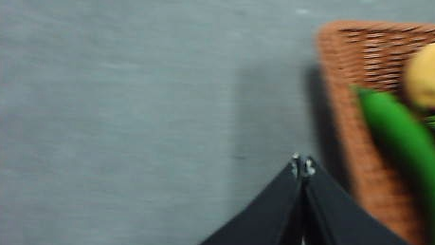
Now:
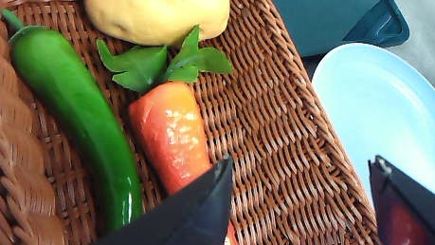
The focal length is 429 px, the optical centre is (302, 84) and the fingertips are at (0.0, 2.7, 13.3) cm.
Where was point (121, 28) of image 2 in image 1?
[434, 93]
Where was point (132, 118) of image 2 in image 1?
out of view
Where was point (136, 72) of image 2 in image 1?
out of view
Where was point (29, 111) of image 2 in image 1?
[370, 146]
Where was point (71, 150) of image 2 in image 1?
[401, 179]
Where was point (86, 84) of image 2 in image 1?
[411, 124]
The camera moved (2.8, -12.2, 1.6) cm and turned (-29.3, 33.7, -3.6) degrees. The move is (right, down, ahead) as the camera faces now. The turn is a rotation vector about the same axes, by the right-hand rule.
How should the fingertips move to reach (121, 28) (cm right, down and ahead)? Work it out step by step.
Same point in image 1: (434, 93)
Lens distortion: small
With the camera's turn undone = (434, 93) rotated by (29.3, -33.7, 3.6) degrees = (175, -151)
Disparity in y = -151 − 28 = -179 px
Pixels from centre = -151 − 84 = -235 px
Depth = (focal length × move down − pixels from centre × move ahead) ÷ disparity = (429 × (-12.2) − (-235) × 1.6) ÷ (-179) = (-5233.8 − (-376)) ÷ (-179) = -4857.8 ÷ (-179) = 27.1 cm
Right of the camera = (x − centre x) × depth ÷ focal length = (121 − 302) × 27.1 ÷ 429 = -11.4 cm
Down from the camera = (y − centre y) × depth ÷ focal length = (28 − 84) × 27.1 ÷ 429 = -3.5 cm
Offset = (right, down, depth) − fingertips = (-11.4, -3.5, 27.1) − (0.0, 2.7, 13.3) = (-11.4, -6.2, 13.8) cm
Between the fingers? no
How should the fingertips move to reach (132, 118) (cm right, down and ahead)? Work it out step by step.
Same point in image 1: out of view, so can't triangulate
Estimated depth ≈ 25.6 cm
Right of the camera = (x − centre x) × depth ÷ focal length = (132 − 302) × 25.6 ÷ 429 = -10.1 cm
Down from the camera = (y − centre y) × depth ÷ focal length = (118 − 84) × 25.6 ÷ 429 = 2.0 cm
Offset = (right, down, depth) − fingertips = (-10.1, 2.0, 25.6) − (0.0, 2.7, 13.3) = (-10.1, -0.7, 12.3) cm
Between the fingers? no
